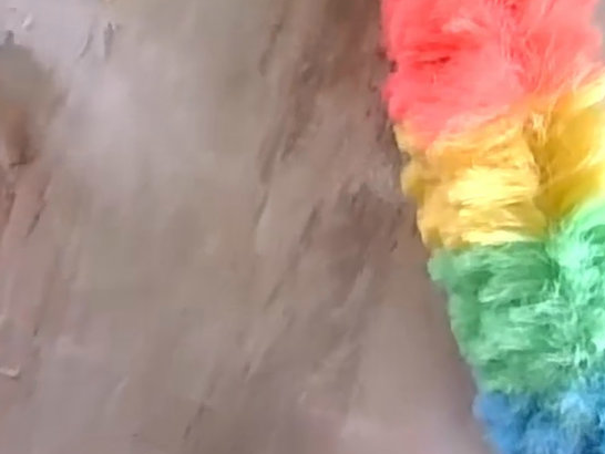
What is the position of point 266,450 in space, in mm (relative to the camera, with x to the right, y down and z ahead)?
(-26, 162, 581)

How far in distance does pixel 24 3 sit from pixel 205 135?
7.63 inches

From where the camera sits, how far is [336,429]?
57.4 centimetres

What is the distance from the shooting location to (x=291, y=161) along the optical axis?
1.903 ft

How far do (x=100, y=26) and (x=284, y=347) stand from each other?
0.30 m

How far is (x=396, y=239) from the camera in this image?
1.888ft

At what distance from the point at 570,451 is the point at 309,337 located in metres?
0.20

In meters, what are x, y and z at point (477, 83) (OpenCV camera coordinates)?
(0.120, -0.099, 0.481)

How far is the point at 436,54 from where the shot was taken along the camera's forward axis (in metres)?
0.50

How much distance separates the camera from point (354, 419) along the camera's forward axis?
1.882 ft

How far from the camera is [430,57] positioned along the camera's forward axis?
506mm

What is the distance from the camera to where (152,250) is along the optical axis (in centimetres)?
58.2

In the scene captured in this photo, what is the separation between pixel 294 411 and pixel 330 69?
0.876ft

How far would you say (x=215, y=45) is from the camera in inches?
22.55

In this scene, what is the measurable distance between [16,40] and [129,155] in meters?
0.14

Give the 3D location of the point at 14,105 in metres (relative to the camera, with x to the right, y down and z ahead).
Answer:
(-0.234, -0.101, 0.582)

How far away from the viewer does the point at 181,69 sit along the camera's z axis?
1.871 feet

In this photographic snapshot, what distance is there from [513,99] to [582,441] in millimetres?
235
